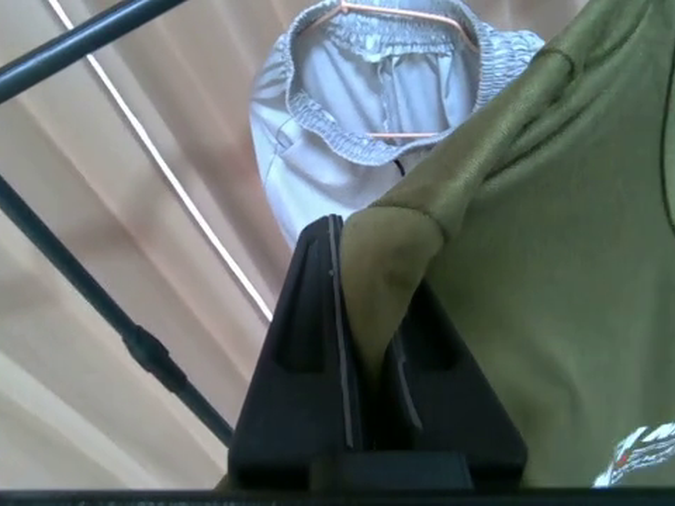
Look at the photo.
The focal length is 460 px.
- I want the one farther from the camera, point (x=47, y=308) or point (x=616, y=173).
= point (x=47, y=308)
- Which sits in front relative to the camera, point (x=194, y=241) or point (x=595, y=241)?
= point (x=595, y=241)
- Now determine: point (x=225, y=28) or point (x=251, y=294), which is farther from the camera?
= point (x=251, y=294)
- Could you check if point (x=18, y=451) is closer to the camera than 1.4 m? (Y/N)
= Y
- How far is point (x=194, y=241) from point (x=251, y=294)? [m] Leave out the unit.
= 0.160
